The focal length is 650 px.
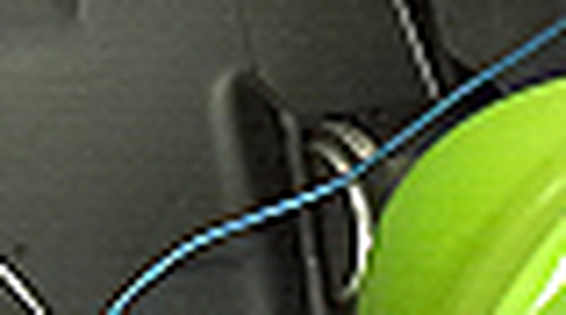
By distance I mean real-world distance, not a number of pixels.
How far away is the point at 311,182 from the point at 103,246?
0.456 ft

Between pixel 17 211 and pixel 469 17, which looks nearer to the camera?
pixel 17 211

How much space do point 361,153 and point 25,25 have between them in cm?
23.8

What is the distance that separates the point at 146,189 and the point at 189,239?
0.143 feet

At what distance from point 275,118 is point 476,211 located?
0.33m

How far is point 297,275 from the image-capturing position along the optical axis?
440mm

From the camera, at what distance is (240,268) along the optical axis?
0.44 m

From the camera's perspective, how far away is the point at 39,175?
40.8 cm

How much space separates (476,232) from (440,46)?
0.47 m

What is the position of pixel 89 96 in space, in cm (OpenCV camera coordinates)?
(-13.0, -4.1, 42.9)

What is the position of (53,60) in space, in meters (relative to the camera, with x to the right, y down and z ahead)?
(-0.154, -0.065, 0.425)

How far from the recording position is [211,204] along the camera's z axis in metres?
0.44

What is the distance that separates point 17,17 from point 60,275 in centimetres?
17.2

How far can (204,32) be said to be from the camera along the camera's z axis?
471 millimetres

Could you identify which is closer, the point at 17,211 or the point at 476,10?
the point at 17,211

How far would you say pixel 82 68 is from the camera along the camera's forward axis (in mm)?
431

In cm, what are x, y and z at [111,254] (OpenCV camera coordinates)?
(-10.9, 6.1, 41.3)

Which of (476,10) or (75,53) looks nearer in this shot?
(75,53)

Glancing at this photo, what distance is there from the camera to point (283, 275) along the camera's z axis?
441 millimetres

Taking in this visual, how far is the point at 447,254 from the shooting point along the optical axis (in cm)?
13.1

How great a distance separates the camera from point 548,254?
0.541 ft
